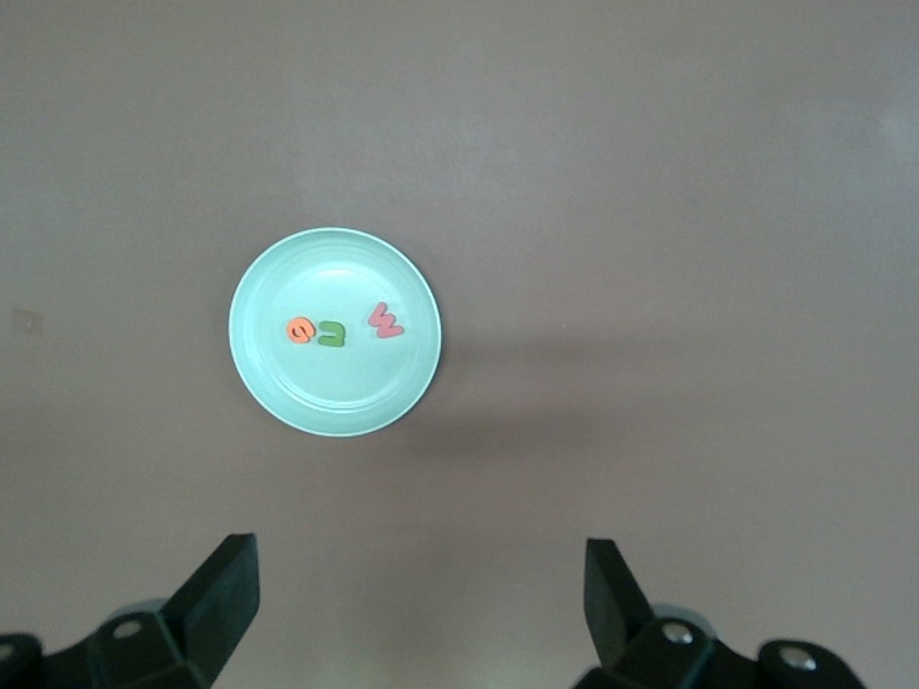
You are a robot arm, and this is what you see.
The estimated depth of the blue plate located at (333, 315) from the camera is 53.4 centimetres.
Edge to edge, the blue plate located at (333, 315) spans 19.6 centimetres.
